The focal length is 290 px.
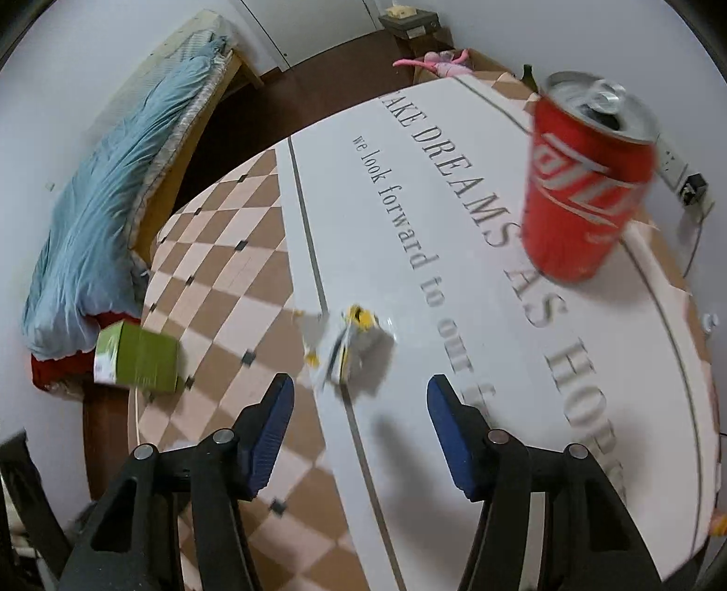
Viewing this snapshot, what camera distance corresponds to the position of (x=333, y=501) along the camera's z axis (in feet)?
0.495

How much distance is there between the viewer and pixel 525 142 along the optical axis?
0.202 meters

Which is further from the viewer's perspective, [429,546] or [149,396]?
[149,396]

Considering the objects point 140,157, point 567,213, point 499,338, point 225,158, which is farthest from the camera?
point 225,158

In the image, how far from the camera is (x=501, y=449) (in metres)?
0.066

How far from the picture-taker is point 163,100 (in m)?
0.737

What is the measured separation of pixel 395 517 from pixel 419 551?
29mm

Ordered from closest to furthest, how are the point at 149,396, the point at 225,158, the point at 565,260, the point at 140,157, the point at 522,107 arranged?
the point at 565,260 < the point at 522,107 < the point at 149,396 < the point at 140,157 < the point at 225,158

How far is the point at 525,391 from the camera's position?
5.49 inches

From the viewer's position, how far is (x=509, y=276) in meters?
0.168

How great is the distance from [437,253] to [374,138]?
15.6cm

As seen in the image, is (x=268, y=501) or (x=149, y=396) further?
(x=149, y=396)

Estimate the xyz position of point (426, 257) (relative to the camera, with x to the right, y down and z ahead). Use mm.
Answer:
(43, -26, 195)

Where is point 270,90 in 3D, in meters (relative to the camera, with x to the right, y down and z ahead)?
(-0.675, -1.531, 1.656)

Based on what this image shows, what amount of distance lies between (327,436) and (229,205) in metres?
0.287

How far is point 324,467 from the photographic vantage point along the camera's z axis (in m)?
0.163

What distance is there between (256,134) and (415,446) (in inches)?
66.54

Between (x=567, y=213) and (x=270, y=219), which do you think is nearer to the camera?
(x=567, y=213)

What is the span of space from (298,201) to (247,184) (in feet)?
0.348

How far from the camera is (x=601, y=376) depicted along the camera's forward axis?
122 millimetres

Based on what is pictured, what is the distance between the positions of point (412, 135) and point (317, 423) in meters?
0.264

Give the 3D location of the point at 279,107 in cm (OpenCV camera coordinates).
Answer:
(-50.1, -115.2, 142.6)

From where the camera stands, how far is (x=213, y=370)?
0.743ft
